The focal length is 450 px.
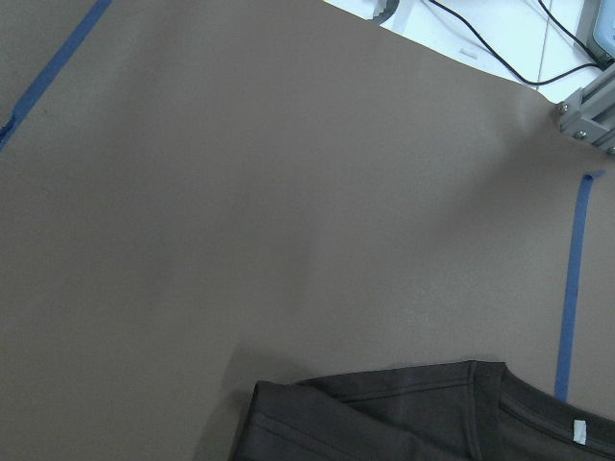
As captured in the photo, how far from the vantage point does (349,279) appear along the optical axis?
0.975 ft

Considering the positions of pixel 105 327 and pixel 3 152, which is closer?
pixel 105 327

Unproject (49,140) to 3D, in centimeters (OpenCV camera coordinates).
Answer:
(-16.6, -5.9, 28.6)

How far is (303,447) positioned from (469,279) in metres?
0.159

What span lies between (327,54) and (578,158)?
0.227 meters

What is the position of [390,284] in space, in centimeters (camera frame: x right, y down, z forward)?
(5.6, 3.5, 30.2)

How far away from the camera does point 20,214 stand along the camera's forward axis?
267mm

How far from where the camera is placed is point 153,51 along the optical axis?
0.324 m

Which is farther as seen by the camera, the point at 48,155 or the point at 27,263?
the point at 48,155

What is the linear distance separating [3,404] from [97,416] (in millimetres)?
48

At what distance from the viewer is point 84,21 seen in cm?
32.0

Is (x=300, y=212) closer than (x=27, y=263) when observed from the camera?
No

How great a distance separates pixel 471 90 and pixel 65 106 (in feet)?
1.018

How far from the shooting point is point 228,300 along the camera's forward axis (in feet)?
0.905

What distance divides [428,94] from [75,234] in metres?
0.281

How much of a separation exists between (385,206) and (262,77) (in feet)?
0.440

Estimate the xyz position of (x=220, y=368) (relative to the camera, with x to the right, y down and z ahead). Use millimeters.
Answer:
(-51, 79, 262)

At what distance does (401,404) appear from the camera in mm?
275

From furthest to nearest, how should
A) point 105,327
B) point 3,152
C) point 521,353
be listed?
point 521,353
point 3,152
point 105,327

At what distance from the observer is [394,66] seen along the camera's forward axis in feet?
1.205

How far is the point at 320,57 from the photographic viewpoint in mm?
354

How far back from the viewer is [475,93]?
37.5cm

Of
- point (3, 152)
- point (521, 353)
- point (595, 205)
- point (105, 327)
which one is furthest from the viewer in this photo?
point (595, 205)
